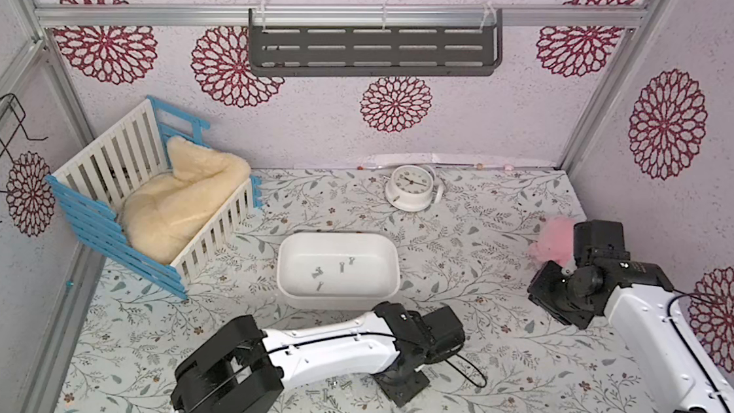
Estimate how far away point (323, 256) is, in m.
1.070
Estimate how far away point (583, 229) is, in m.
0.695
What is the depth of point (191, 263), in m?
0.992
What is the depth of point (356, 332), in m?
0.574
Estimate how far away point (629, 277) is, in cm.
57.8
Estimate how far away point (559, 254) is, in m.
0.974
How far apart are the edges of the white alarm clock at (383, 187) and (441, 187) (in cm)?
13.7
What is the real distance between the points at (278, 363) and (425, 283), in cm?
59.4
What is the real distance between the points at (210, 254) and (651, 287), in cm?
78.5
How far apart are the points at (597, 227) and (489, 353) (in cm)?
36.5
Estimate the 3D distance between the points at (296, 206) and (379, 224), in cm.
20.3
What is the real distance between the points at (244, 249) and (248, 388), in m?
0.630
